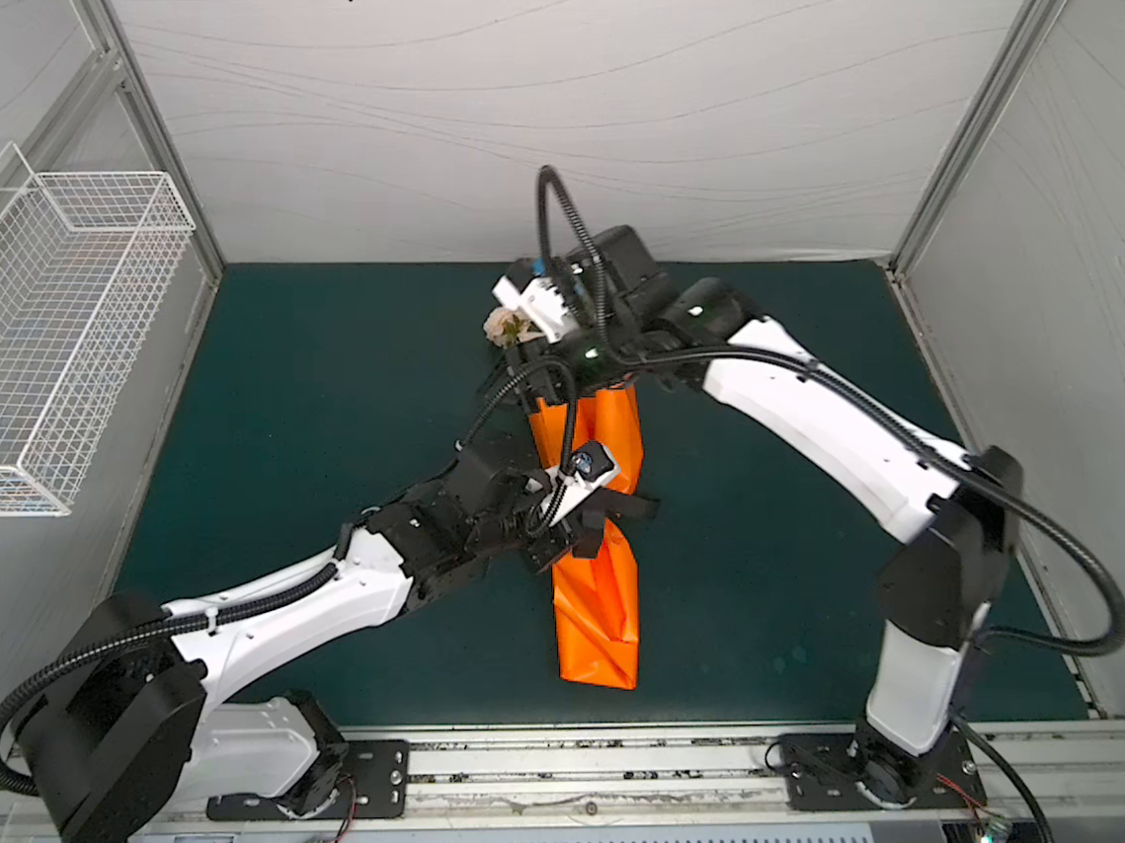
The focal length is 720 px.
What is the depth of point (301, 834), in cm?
72.1
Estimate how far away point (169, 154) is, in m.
1.069
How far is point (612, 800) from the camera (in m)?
0.743
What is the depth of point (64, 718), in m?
0.431
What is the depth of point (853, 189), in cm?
117.3
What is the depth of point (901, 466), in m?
0.487
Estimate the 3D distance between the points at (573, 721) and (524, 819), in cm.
10.4
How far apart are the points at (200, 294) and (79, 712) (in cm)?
89.2
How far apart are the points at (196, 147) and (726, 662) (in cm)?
100.8
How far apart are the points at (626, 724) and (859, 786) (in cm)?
24.3
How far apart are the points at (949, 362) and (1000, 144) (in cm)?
34.6
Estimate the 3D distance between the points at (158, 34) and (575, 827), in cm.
106.9
